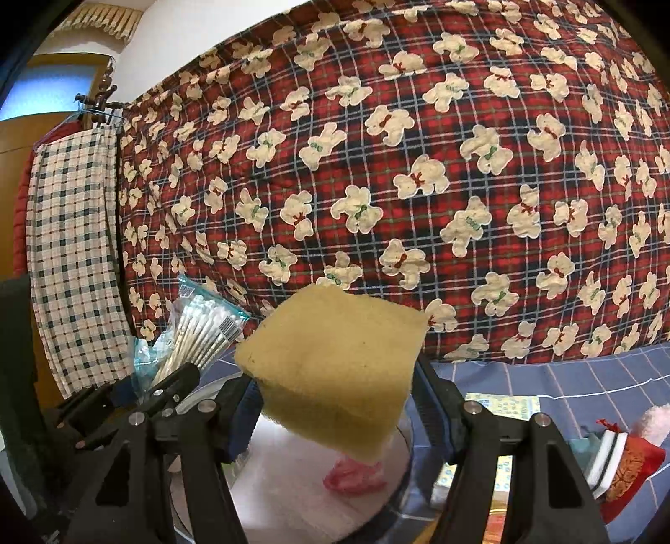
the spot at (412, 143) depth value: 30 centimeters
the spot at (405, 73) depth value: 29 centimeters
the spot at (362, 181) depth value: 35 centimeters
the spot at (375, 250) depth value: 37 centimeters
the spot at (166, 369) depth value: 15 centimeters
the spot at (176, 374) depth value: 14 centimeters
